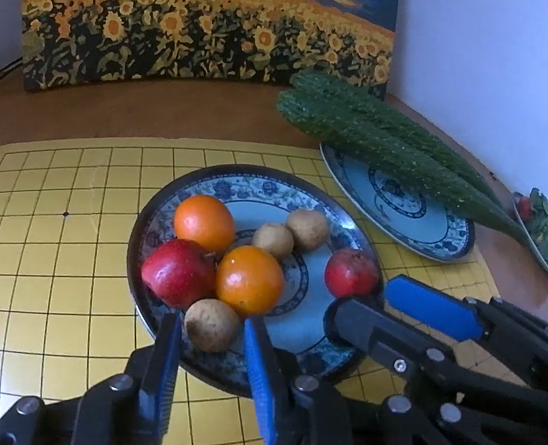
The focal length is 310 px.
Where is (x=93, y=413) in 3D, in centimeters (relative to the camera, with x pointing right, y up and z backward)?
(-4.0, -4.5, -5.3)

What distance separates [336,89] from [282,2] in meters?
0.153

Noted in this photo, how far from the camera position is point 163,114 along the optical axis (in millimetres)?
256

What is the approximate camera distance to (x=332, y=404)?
0.069 meters

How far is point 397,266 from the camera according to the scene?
0.217 m

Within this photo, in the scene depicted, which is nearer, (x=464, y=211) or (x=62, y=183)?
(x=62, y=183)

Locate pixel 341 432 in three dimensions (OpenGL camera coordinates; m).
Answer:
(0.018, -0.047, -0.059)

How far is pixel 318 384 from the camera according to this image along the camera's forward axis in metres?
0.077

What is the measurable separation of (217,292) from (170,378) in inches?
2.26

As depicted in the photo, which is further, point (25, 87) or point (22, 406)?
point (25, 87)

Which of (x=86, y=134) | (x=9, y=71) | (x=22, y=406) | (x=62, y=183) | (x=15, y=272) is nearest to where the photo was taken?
(x=22, y=406)

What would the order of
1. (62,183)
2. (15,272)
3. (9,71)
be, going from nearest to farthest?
(15,272)
(62,183)
(9,71)

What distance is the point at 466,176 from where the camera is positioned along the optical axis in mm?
265

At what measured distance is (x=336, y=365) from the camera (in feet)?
0.464

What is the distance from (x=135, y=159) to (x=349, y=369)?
0.194m

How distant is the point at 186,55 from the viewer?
295 mm

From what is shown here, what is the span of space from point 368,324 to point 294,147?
0.188 metres

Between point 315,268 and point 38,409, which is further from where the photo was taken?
point 315,268

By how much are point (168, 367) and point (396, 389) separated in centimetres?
14.2

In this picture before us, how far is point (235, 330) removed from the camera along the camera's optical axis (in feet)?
0.407

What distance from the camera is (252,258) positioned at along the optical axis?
0.139 m

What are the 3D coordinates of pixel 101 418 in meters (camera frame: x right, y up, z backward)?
(-0.038, -0.046, -0.052)

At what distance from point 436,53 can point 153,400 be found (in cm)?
58.0
